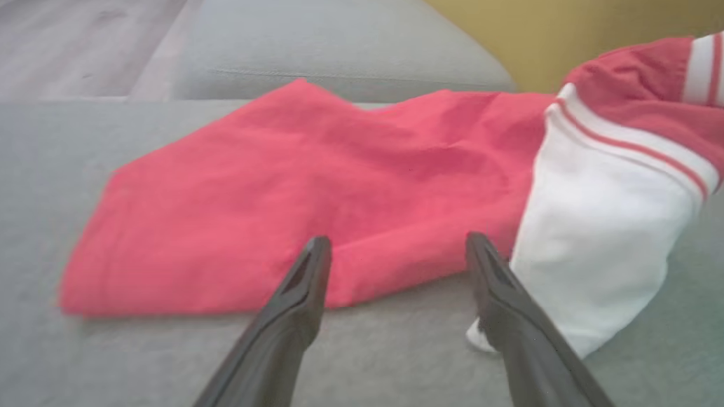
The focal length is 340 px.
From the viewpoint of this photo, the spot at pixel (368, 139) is 0.212m away.
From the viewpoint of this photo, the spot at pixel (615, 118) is 0.145m away.
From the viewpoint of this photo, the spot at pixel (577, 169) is 0.143m away.
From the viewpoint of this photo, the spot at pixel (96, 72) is 1.160m away.
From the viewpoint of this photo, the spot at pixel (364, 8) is 0.657m away.
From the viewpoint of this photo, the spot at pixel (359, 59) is 0.519m away.
